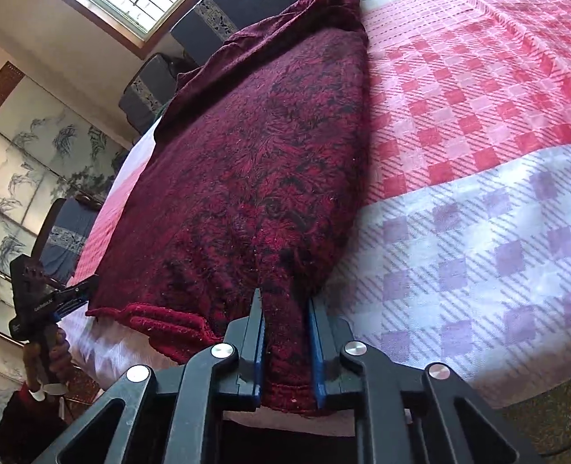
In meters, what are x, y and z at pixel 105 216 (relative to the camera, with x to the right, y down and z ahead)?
(-0.473, -0.038, 0.620)

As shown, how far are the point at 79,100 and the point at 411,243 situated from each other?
2.530 metres

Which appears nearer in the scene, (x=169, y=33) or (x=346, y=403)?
(x=346, y=403)

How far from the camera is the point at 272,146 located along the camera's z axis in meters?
0.161

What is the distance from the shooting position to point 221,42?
1223 millimetres

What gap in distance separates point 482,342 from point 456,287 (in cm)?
2.5

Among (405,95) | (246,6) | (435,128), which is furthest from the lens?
(246,6)

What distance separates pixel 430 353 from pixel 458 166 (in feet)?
0.277

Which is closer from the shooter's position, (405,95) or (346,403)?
(346,403)

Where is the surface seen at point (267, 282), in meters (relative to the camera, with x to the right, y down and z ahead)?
(-0.007, 0.019, 0.102)

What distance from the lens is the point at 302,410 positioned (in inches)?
3.31

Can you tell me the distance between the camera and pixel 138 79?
1448mm

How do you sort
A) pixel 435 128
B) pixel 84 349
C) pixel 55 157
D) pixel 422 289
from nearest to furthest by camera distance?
1. pixel 422 289
2. pixel 435 128
3. pixel 84 349
4. pixel 55 157

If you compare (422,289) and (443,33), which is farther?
(443,33)

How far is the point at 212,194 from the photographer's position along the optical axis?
0.203 m

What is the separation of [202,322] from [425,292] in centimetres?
11.4

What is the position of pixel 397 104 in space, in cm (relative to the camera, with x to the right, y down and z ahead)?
(7.1, -8.0, 15.1)

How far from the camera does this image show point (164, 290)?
173 mm

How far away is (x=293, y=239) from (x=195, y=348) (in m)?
0.088

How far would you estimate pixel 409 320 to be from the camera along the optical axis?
0.098 meters

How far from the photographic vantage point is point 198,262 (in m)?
0.166

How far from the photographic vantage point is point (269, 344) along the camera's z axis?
0.091m

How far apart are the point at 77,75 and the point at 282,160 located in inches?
96.15
